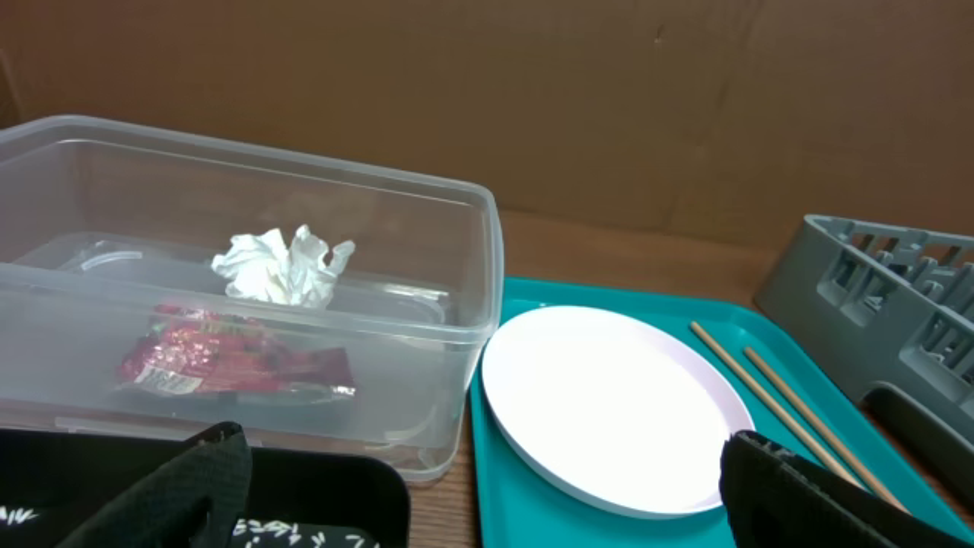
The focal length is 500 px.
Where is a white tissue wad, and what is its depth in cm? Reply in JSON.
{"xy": [282, 274], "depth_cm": 32.8}
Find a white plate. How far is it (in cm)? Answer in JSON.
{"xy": [620, 411], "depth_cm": 33.9}
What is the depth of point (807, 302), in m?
0.477
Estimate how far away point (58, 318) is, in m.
0.227
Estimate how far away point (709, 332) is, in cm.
45.6
